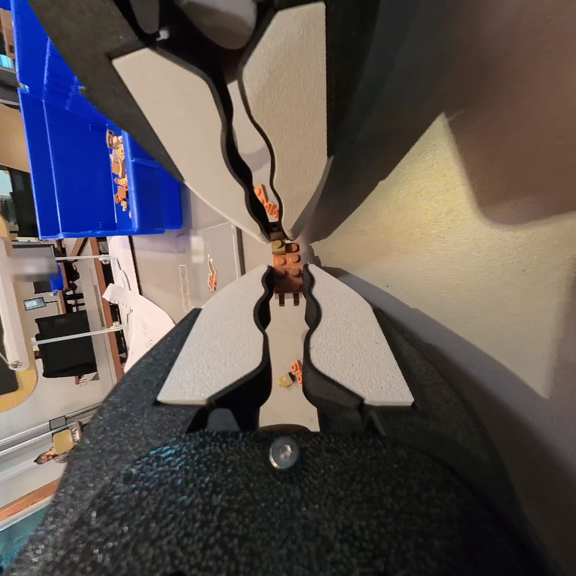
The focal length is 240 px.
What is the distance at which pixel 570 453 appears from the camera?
84mm

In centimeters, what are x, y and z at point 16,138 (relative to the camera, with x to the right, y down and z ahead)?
(-148.1, -81.9, 132.0)

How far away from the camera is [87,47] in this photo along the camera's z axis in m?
0.071

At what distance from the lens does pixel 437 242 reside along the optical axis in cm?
10.4

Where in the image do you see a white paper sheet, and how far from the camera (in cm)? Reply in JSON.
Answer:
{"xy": [146, 324], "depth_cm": 39.4}

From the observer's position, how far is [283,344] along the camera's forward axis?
18.0 cm

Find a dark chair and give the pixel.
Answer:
(65, 343)

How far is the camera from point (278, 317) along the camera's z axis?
0.589 feet

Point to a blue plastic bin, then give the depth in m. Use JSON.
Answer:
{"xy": [78, 174], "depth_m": 0.393}

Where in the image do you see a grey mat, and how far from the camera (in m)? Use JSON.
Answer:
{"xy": [218, 246], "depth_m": 0.219}

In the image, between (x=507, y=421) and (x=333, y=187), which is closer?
(x=507, y=421)

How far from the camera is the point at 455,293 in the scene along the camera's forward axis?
0.102m

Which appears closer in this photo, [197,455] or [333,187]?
[197,455]

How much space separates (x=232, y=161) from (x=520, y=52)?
0.106 m

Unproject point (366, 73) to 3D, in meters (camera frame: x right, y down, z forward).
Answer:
(0.037, -0.102, 0.115)

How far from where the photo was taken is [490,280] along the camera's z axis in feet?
0.306

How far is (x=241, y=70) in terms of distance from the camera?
0.075 metres

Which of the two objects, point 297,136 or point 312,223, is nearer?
point 297,136

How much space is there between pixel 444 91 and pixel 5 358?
616 mm

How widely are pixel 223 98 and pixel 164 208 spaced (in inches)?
7.32

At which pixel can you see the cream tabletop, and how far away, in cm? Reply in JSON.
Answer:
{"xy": [436, 249], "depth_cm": 10.4}

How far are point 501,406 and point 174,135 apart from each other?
16.3 cm
